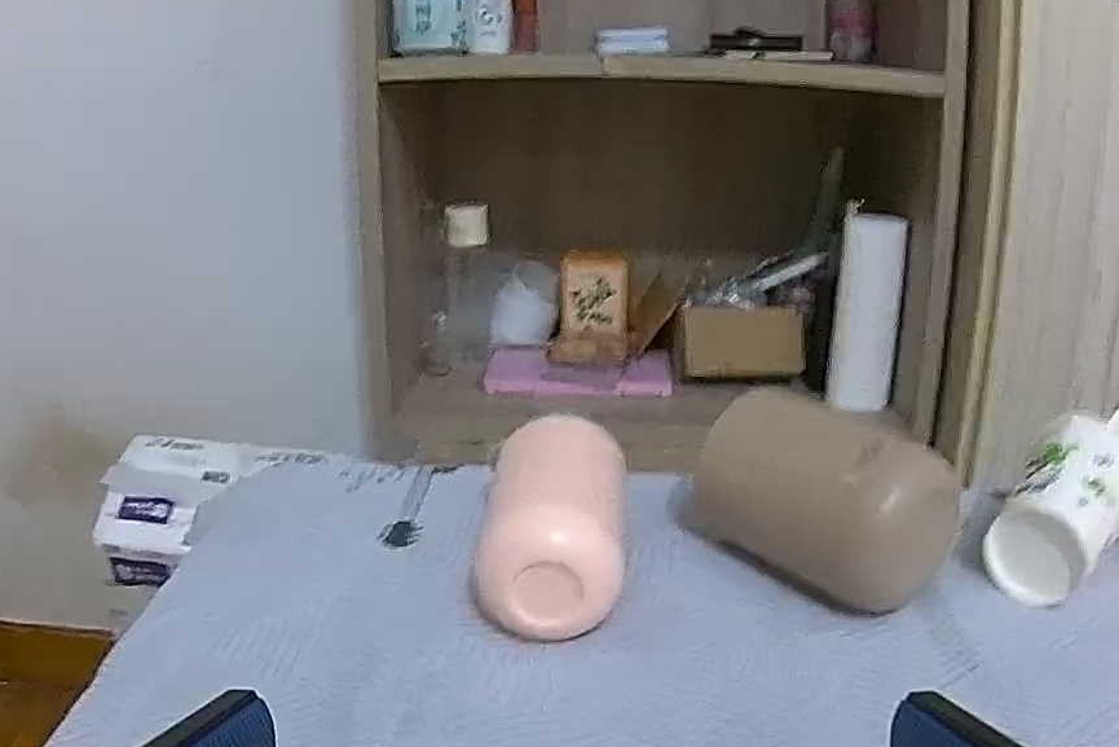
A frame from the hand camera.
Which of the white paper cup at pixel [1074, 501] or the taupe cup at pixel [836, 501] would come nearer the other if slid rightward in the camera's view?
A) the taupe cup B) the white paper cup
A
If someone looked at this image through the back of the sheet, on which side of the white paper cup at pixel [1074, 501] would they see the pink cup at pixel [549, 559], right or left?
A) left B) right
B
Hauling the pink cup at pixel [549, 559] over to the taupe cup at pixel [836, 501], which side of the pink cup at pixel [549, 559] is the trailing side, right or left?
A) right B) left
B
